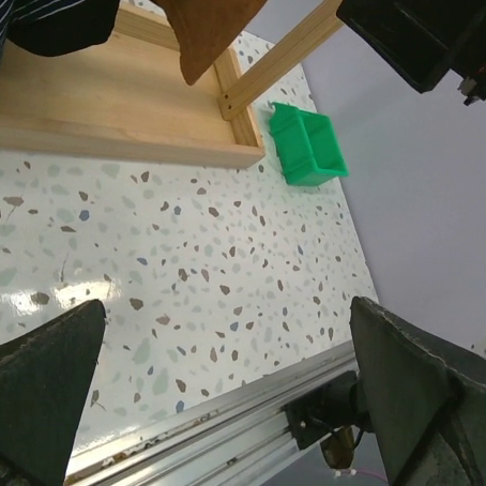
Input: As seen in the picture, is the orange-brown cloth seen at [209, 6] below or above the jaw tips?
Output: Above
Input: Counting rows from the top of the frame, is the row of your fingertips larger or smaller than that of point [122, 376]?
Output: Smaller
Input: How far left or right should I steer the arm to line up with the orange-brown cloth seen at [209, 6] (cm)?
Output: Left: 3 centimetres
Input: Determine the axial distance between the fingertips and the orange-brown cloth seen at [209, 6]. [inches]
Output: 13 inches
